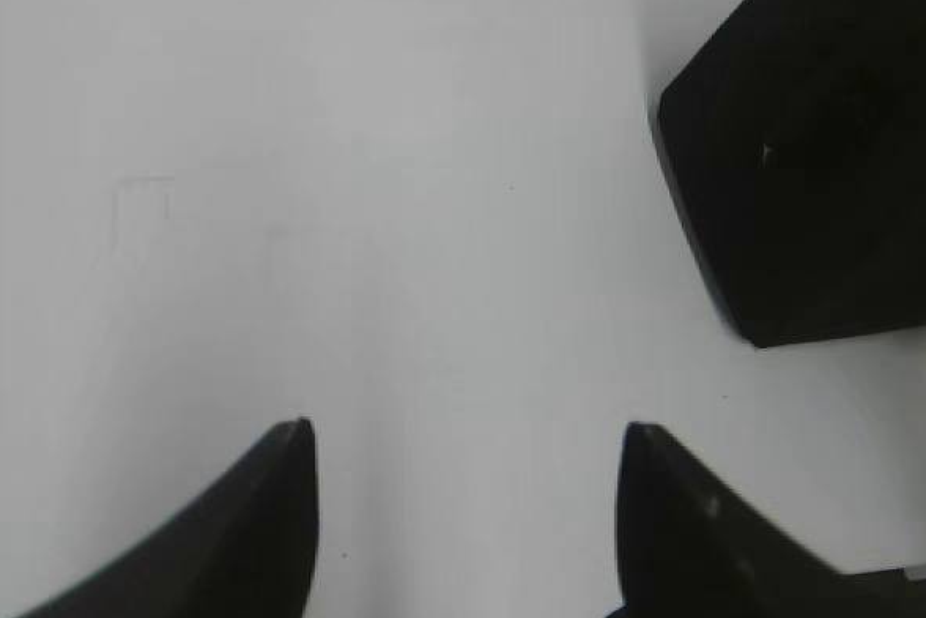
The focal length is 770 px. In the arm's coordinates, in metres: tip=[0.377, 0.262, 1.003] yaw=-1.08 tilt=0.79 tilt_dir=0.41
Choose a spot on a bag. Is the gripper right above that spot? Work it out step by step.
Bag: pixel (822, 153)
Where the gripper would land: (411, 575)
Error right in the picture ≈ 0.160 m
Error up in the picture ≈ 0.159 m
Picture right, in the arm's axes = (cos(yaw), sin(yaw)) = (cos(-1.08), sin(-1.08)) = (0.471, -0.882)
Picture up, in the arm's axes = (-sin(yaw), cos(yaw)) = (0.882, 0.471)
Move = error right × picture right + error up × picture up = 0.160 × (0.471, -0.882) + 0.159 × (0.882, 0.471) = (0.216, -0.066) m
Target = tip + move = (0.377, 0.262) + (0.216, -0.066) = (0.593, 0.196) m
Distance to move = √(0.216² + (-0.066)²) = 0.226 m
Lined up (within 0.02 m)? 0.226 ≥ 0.02, so no
